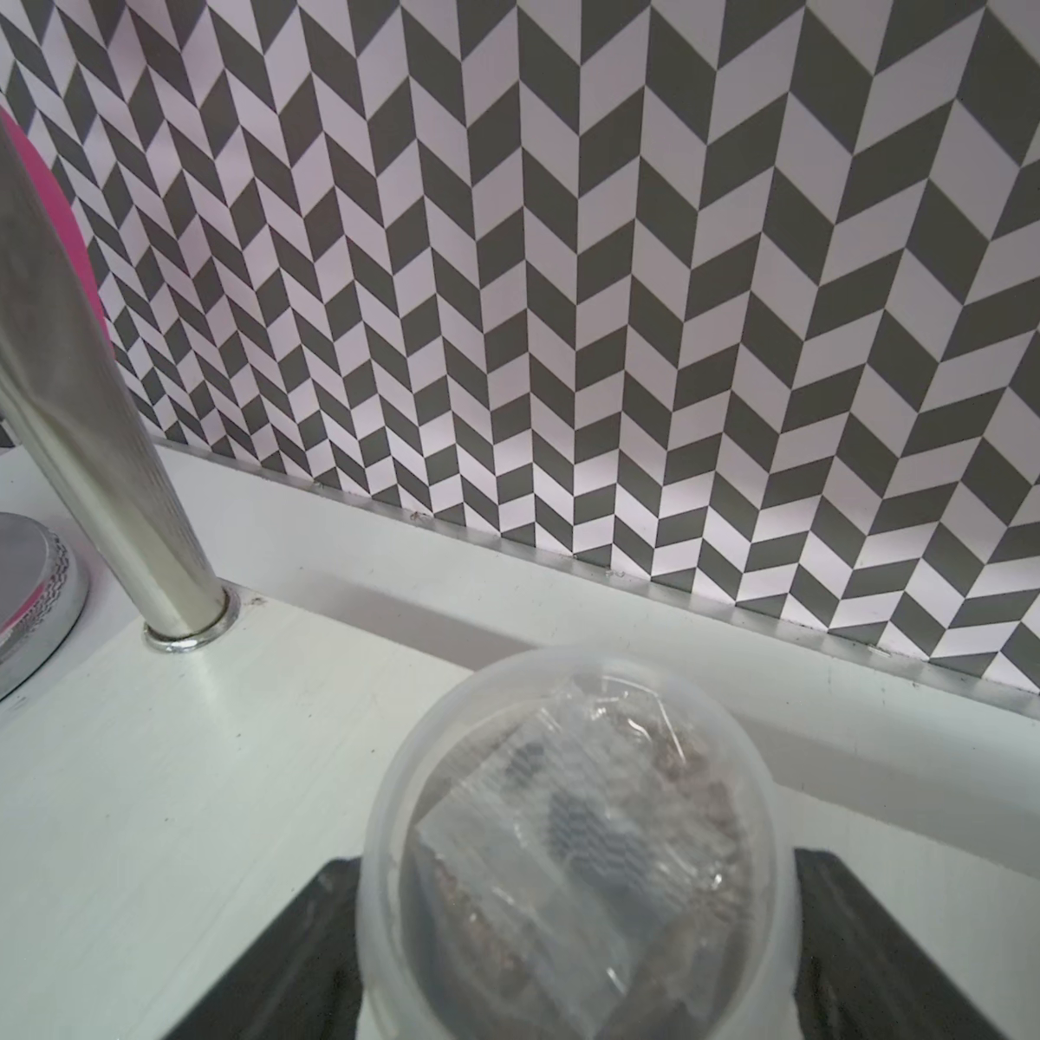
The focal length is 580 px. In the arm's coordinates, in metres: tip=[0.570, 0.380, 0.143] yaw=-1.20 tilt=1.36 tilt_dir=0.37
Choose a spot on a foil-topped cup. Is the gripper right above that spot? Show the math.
Foil-topped cup: pixel (578, 811)
Going straight down, the gripper lands at: (549, 875)
Gap right in the image ≈ 0.005 m
Gap up in the image ≈ 0.005 m
Image right, in the arm's axes = (cos(yaw), sin(yaw)) = (cos(-1.20), sin(-1.20)) = (0.362, -0.932)
Image up, in the arm's axes = (-sin(yaw), cos(yaw)) = (0.932, 0.362)
Move = gap right × image right + gap up × image up = 0.005 × (0.362, -0.932) + 0.005 × (0.932, 0.362) = (0.006, -0.003) m
Target = tip + move = (0.570, 0.380) + (0.006, -0.003) = (0.576, 0.377) m
Distance to move = √(0.006² + (-0.003)²) = 0.007 m
Lined up (within 0.02 m)? 0.007 < 0.02, so yes
